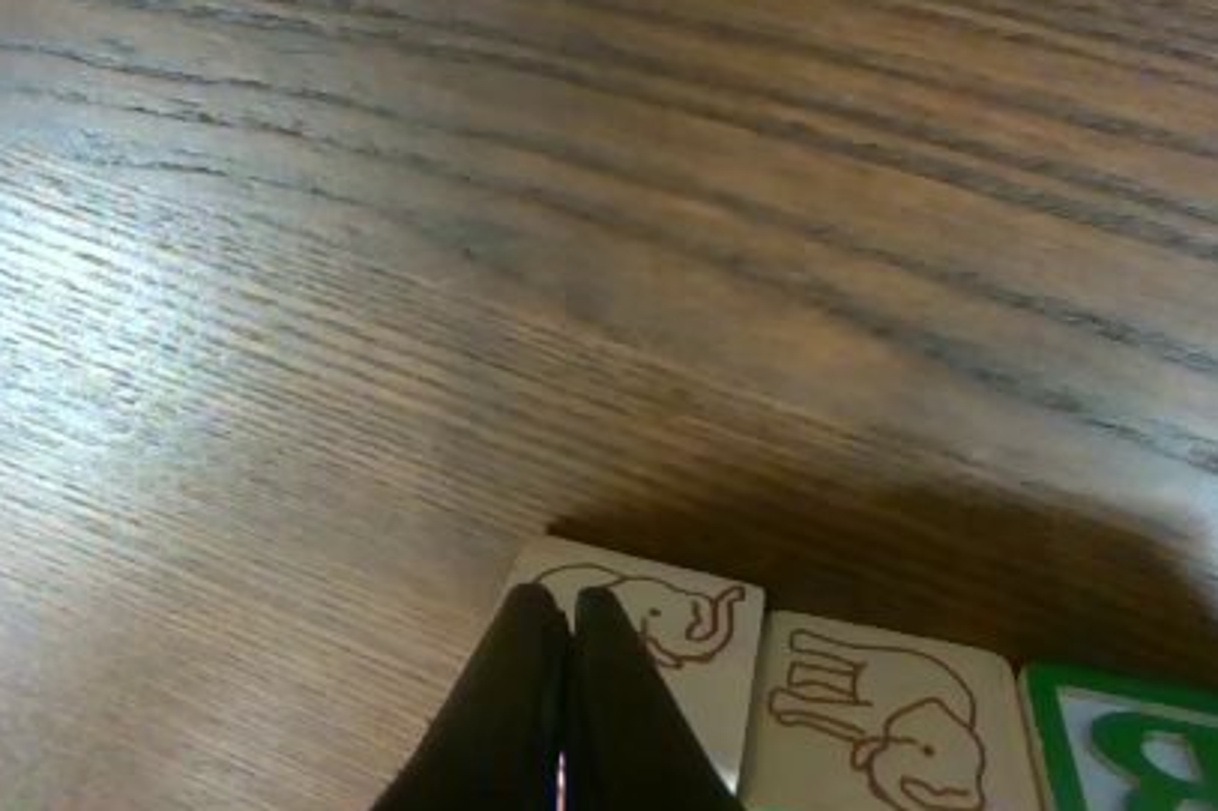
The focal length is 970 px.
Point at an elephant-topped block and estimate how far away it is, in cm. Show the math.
Pixel: (887, 722)
Endpoints: (755, 718), (1021, 718)
Apparent size = 1021 - 755 = 266 px
Actual size ~ 2.9 cm
Distance from the camera = focal length * actual size / apparent size = 970 * 2.9 / 266 = 10.6 cm
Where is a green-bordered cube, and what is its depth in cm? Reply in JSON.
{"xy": [1153, 752], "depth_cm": 10.1}
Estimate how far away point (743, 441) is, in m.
0.115
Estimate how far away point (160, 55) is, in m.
0.119
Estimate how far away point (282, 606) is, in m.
0.147
